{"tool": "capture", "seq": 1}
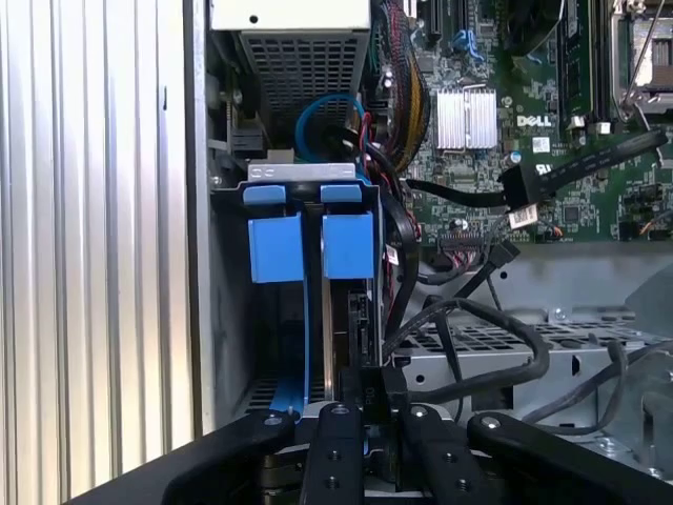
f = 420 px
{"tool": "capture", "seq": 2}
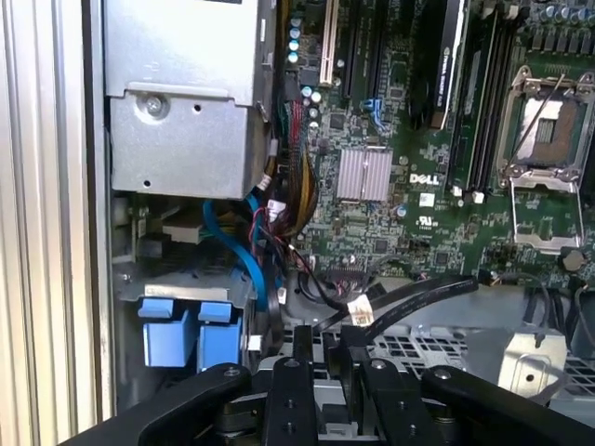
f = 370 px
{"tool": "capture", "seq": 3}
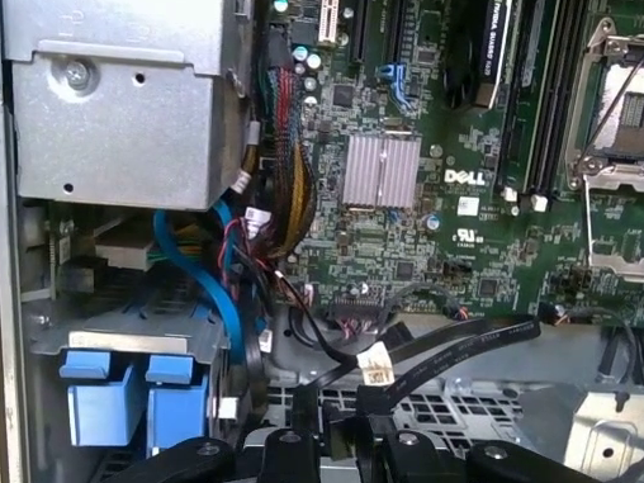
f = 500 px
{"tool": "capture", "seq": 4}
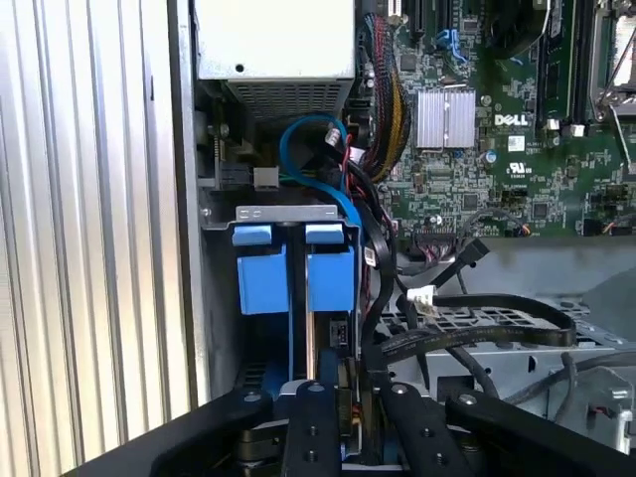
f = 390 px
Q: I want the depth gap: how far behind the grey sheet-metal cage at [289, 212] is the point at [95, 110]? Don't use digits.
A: Fourteen centimetres
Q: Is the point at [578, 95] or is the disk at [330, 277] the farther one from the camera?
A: The point at [578, 95]
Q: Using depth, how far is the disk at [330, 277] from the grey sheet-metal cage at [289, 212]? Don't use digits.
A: Three centimetres
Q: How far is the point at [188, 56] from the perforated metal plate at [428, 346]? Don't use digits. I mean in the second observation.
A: Thirty-one centimetres
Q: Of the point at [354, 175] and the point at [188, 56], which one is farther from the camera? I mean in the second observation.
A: The point at [354, 175]
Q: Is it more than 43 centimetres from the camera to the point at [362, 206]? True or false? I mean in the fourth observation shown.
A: False
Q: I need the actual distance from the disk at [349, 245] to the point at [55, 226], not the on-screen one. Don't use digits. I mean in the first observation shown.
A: Twenty-six centimetres
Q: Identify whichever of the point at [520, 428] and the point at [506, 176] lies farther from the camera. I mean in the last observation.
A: The point at [506, 176]
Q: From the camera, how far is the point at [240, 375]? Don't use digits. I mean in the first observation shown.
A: Twenty-two centimetres
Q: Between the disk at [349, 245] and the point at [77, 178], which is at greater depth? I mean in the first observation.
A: The point at [77, 178]
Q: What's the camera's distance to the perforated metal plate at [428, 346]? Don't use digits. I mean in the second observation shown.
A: Thirty-four centimetres
